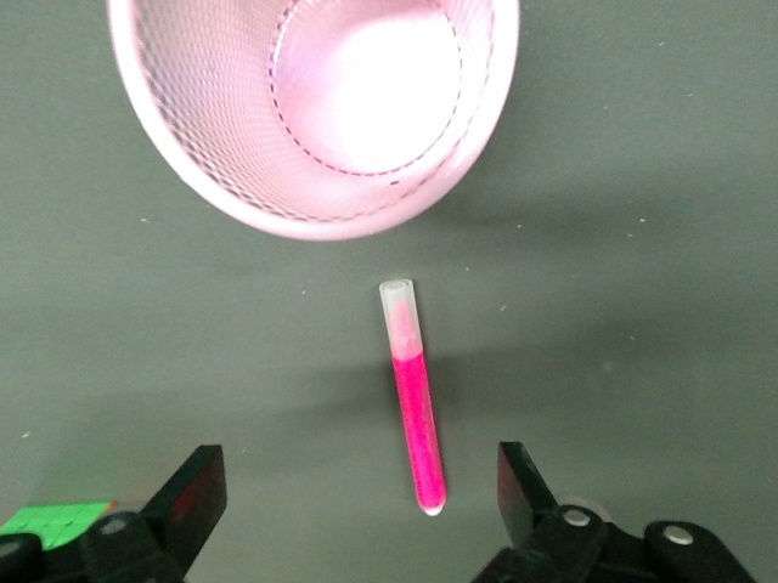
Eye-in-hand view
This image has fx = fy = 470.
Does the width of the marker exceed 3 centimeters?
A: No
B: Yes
A
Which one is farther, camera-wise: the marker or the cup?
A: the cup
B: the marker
B
